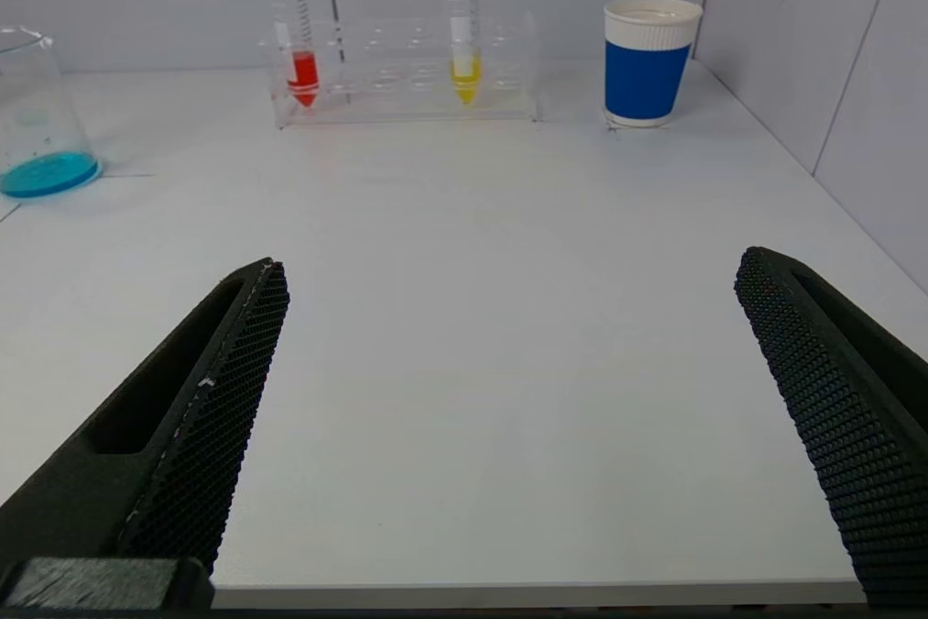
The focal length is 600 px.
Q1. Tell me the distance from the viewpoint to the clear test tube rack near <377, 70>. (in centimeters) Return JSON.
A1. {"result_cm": 58.3}

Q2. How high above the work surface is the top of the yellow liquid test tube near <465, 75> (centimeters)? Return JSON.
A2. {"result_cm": 4.7}

